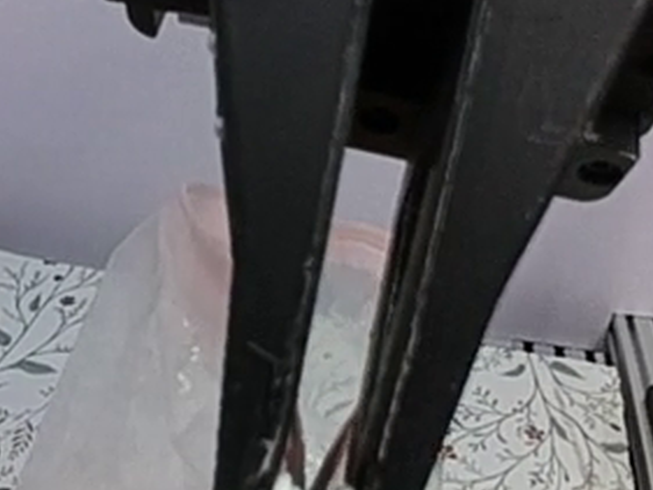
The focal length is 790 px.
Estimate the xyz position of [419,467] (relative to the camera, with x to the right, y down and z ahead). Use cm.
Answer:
(1.0, 2.3, 7.9)

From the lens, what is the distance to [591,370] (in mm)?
651

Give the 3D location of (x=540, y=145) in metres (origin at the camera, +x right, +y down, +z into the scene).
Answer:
(0.022, -0.010, 0.079)

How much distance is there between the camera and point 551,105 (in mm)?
79

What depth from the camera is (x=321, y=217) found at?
0.080 meters

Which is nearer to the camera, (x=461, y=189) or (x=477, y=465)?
(x=461, y=189)

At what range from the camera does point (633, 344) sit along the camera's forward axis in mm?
684

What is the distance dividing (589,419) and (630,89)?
520mm

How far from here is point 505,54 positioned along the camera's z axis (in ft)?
0.258

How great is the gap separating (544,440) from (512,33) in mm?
537

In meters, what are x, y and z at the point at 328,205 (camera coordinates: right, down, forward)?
(0.000, -0.004, 0.080)

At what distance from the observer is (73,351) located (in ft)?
1.940

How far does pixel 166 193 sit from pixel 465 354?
684mm

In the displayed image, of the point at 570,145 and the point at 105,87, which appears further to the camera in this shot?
the point at 105,87

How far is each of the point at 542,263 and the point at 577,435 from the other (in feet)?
0.622

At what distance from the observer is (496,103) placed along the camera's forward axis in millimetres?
79

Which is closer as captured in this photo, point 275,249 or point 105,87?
point 275,249

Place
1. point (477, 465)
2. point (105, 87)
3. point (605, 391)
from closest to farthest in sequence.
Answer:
point (477, 465) < point (605, 391) < point (105, 87)

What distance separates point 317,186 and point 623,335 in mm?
681

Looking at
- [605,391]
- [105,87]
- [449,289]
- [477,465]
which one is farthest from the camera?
[105,87]

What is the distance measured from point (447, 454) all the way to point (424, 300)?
0.501 metres

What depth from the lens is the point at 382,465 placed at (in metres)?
0.079

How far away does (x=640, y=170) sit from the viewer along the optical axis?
661 millimetres
